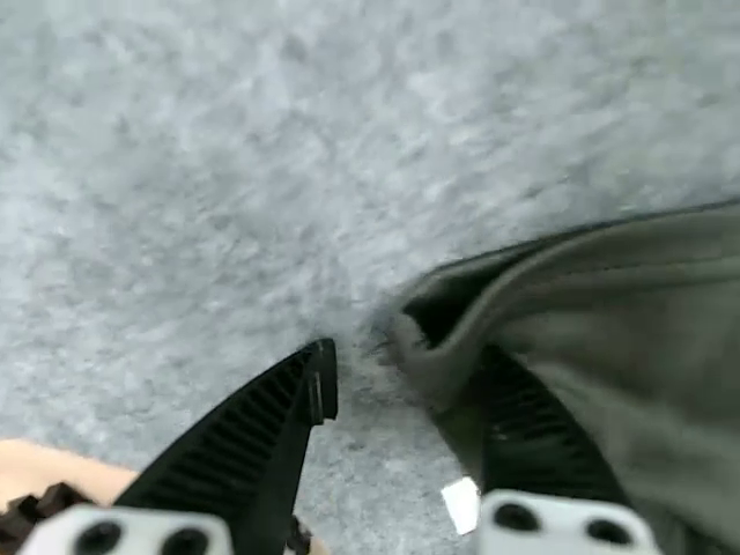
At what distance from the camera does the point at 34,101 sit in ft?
0.29

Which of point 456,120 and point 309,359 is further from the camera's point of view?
point 309,359

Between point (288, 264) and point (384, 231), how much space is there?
2.0cm

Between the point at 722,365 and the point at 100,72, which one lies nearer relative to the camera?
the point at 100,72

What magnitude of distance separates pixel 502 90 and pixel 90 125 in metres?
0.07

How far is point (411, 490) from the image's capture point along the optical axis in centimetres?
14.7

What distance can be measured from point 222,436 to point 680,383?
0.328 feet

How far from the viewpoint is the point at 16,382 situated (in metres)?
0.13

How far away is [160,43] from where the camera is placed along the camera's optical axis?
0.08 meters

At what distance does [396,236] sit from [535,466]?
47 mm

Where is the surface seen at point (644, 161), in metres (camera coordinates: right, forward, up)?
(0.050, 0.092, 0.019)

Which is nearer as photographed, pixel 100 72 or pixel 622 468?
pixel 100 72

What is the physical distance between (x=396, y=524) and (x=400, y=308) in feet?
0.27

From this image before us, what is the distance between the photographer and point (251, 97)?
0.09 metres

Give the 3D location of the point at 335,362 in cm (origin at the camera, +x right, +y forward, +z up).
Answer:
(-0.5, 11.8, -2.0)

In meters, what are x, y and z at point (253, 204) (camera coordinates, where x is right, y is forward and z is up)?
(-0.019, 0.098, 0.012)

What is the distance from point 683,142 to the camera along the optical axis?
91 millimetres

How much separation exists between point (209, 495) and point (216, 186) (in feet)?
0.17

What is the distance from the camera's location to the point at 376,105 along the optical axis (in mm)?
87

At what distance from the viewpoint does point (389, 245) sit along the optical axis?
102 mm

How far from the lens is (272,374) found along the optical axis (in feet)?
0.36
